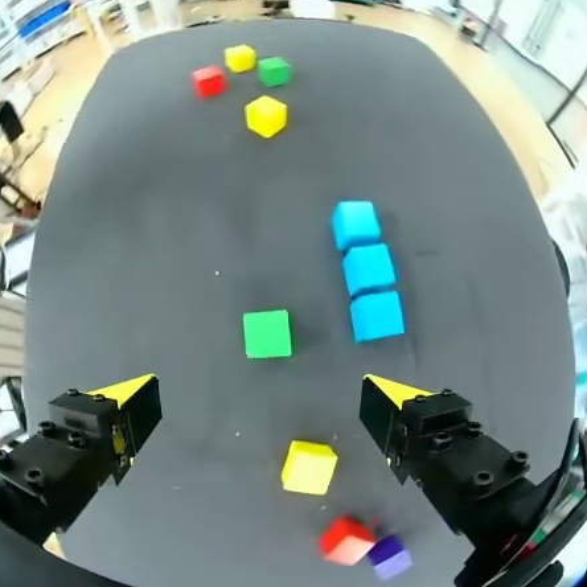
Which way in the image should the green cube at <266, 329> be dragged so it ends up nearer the blue cube at <357, 228>, right or left?
Right.

If the blue cube at <357, 228> and the green cube at <266, 329> traded places, would the green cube at <266, 329> then be on the left or right of the blue cube at <357, 228> in the photo?
Right.

Scanning this photo from bottom to top, which of the yellow cube at <310, 463> or the blue cube at <357, 228> do you reach last?
The blue cube.

